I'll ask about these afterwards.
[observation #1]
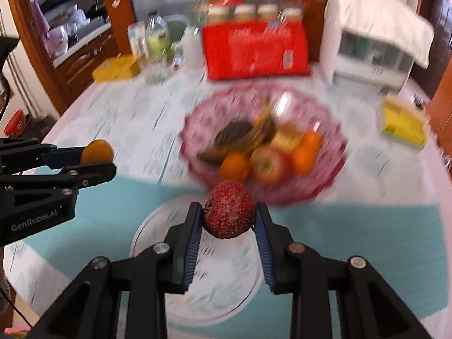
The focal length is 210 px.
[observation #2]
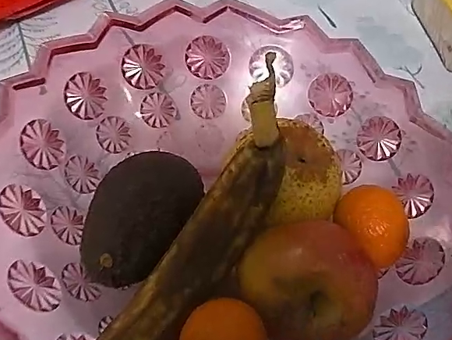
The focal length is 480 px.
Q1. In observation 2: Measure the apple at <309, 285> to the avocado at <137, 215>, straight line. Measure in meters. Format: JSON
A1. {"estimate_m": 0.087}

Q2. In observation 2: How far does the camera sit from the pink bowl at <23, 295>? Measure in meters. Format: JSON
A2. {"estimate_m": 0.210}

